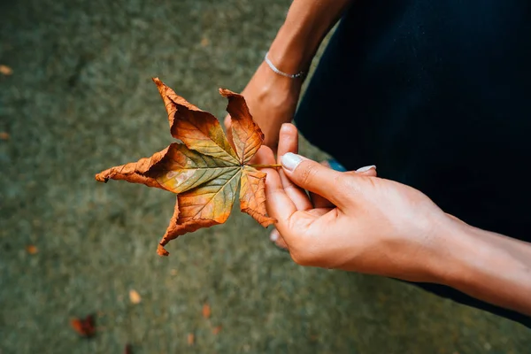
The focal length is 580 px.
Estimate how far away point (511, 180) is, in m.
0.587
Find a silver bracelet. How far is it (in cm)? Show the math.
Position in the image: (282, 73)
Opposite edges: (264, 59), (303, 76)
Apparent size = √((303 − 264)² + (76 − 59)²) = 43 px
Actual size ≈ 5.0 cm
Distance from the camera = focal length × actual size / apparent size = 580 × 5.0 / 43 = 67.4 cm
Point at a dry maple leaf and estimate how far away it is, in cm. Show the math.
Position in the image: (202, 166)
Opposite edges: (157, 251), (242, 97)
Apparent size = √((242 − 157)² + (251 − 97)²) = 176 px
Actual size ≈ 16.8 cm
Distance from the camera = focal length × actual size / apparent size = 580 × 16.8 / 176 = 55.4 cm
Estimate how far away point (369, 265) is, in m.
0.539
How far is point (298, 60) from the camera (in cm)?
66.8
